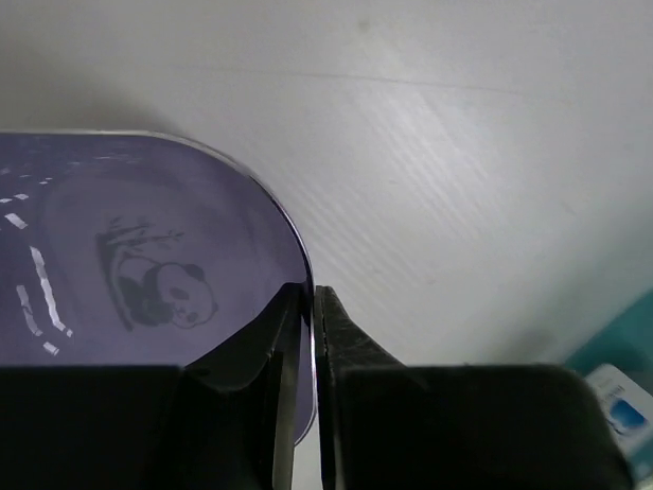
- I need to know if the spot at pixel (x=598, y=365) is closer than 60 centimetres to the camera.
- yes
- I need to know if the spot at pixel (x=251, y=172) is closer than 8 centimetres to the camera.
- no
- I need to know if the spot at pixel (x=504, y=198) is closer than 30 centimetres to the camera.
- yes
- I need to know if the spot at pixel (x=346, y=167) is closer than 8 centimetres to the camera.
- no
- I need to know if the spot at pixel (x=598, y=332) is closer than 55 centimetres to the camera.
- yes
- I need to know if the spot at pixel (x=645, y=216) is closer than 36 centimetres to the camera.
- yes
